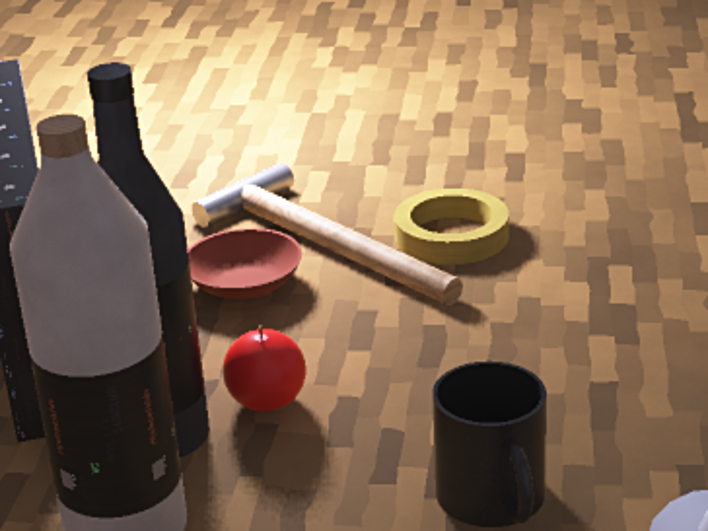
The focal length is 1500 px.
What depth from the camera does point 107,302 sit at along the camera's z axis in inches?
36.49

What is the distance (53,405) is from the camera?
97.0 cm

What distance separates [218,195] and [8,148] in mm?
330

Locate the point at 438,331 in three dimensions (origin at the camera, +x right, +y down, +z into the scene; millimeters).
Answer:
(71, 56, 1262)

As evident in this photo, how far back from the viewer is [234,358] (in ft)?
3.768

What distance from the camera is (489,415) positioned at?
108.4 centimetres

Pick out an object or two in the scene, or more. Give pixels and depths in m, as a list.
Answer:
- mug [491, 454]: 1.009 m
- hammer [323, 232]: 1.381 m
- bottle [98, 354]: 0.942 m

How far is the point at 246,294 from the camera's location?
1297 millimetres

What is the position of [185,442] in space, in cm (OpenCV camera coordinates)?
(-12.7, 13.3, 112.3)

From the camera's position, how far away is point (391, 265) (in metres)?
1.323

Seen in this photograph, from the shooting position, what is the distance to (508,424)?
99.8cm

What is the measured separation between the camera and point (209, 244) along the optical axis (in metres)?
1.367
